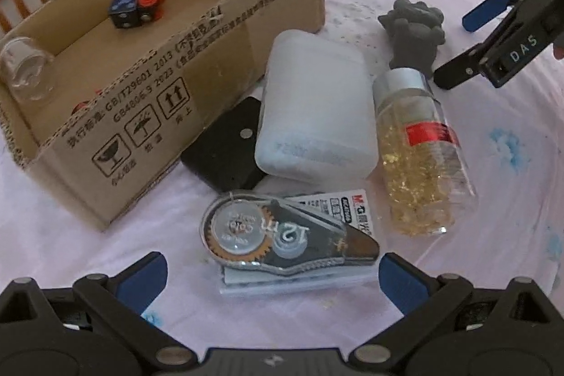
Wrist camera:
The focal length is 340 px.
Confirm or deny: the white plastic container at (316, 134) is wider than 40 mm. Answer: Yes.
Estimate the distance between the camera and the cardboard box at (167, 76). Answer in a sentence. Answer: Its depth is about 172 mm.
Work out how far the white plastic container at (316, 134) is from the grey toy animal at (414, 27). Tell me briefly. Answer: Close to 134 mm.
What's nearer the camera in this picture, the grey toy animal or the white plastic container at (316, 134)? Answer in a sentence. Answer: The white plastic container is nearer the lens.
